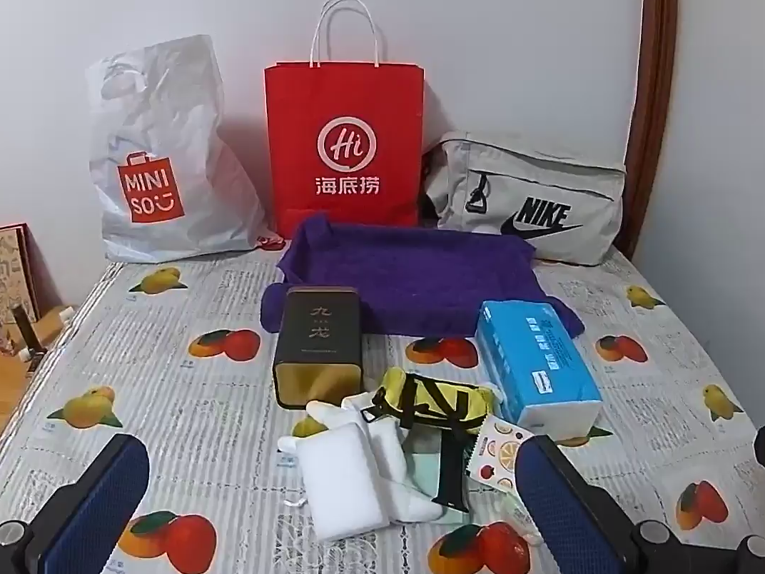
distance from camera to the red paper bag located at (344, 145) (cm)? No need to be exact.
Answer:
61 centimeters
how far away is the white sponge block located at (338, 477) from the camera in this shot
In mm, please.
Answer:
299 millimeters
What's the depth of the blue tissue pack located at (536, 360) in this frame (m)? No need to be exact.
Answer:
0.38 meters
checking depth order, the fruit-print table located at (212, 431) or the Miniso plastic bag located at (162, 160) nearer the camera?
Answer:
the fruit-print table
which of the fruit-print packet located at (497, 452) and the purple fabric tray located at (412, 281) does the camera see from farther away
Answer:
the purple fabric tray
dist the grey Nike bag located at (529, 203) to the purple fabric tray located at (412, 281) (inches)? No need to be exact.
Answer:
9 inches
